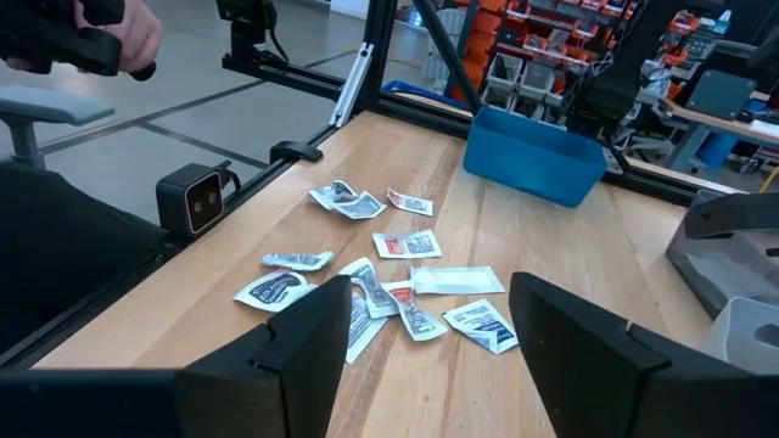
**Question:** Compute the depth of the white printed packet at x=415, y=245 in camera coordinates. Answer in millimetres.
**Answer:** Roughly 387 mm.

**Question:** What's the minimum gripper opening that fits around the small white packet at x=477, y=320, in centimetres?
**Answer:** 4.5 cm or so.

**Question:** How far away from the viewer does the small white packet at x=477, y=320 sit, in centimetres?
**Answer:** About 31.9 cm.

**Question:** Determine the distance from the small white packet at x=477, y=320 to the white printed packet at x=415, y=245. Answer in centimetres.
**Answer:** It comes to 10.0 cm.

